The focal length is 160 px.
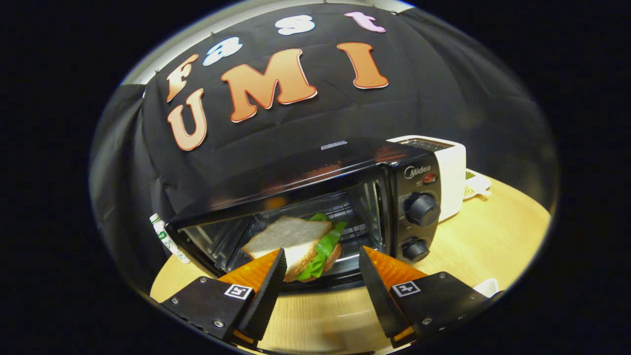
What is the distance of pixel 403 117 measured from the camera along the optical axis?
52.6 centimetres

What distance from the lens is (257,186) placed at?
0.15 metres

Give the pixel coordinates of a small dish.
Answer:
(475,186)

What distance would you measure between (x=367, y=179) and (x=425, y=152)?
63 mm

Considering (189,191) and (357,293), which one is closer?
(357,293)

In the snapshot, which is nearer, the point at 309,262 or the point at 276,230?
the point at 309,262

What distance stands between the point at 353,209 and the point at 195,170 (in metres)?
0.70

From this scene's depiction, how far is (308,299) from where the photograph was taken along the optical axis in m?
0.18

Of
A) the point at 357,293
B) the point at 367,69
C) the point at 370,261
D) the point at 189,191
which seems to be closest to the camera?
the point at 370,261

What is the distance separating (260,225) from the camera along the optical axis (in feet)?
1.09

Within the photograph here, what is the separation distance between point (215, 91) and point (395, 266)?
78.7 cm

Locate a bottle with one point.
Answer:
(165, 237)

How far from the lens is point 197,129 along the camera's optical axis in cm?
50.4

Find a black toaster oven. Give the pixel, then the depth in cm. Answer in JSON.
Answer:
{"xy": [414, 197], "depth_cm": 12.7}

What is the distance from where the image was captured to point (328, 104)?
1.666 feet

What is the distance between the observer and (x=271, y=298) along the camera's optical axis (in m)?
0.08

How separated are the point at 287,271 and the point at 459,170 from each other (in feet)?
0.98

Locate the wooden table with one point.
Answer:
(493, 237)

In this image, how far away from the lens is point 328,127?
1.772 feet

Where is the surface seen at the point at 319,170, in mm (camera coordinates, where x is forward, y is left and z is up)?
(143, 1, 14)

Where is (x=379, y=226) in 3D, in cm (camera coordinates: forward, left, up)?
(16.2, -6.3, -5.3)

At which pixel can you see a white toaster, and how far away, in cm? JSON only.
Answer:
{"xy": [451, 172], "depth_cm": 19.4}
